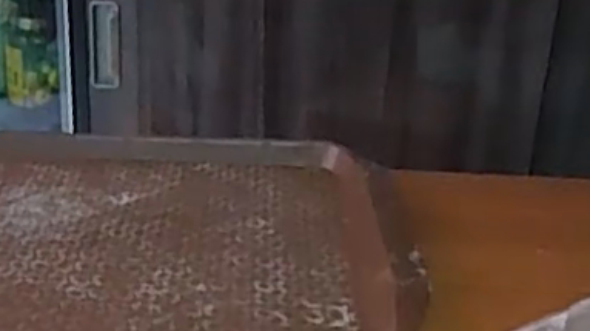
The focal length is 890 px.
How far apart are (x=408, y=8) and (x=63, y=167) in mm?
767

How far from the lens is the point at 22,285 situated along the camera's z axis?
570mm

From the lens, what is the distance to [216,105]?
1454 millimetres

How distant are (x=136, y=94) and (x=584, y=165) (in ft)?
2.474

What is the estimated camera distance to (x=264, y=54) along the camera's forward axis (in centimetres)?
141.7

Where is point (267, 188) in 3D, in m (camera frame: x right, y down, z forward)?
(-0.023, 0.018, 0.721)

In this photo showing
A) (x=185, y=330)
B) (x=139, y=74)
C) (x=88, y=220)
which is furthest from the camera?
(x=139, y=74)

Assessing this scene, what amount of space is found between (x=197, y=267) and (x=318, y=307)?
0.086 m

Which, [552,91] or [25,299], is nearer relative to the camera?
[25,299]

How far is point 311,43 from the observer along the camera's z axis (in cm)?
140.6

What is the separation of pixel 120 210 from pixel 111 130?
2.667 ft

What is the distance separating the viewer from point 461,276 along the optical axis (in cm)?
66.1

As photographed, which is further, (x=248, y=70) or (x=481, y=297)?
(x=248, y=70)

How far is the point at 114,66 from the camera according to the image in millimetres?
1422

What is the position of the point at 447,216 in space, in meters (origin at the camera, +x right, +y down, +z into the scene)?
(0.112, 0.037, 0.699)

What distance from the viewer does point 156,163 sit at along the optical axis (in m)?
0.766

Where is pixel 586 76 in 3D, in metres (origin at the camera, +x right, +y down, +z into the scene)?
(0.464, -0.147, 1.517)

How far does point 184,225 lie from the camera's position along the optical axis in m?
0.651

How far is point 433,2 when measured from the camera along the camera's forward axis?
1369 mm

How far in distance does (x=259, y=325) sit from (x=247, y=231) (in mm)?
117

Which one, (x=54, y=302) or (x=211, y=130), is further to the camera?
(x=211, y=130)

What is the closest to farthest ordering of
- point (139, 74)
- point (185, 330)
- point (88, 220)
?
point (185, 330), point (88, 220), point (139, 74)

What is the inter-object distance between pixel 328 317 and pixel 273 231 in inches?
4.28
